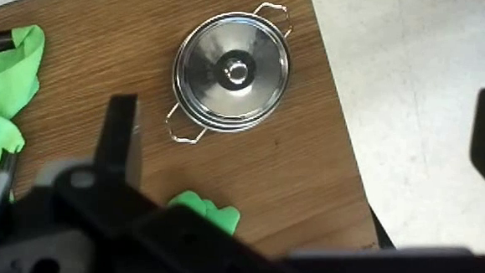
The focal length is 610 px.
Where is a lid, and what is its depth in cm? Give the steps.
Pixel: (229, 70)
Endpoints: (231, 12), (231, 131)
Size in the image = 131 − 12 = 119 px
True size ≈ 10.0 cm
Distance = focal length × true size ÷ size in the image = 610 × 10.0 ÷ 119 = 51.3 cm
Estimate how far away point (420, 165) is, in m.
1.329
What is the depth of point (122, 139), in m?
0.131
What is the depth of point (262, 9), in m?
0.540
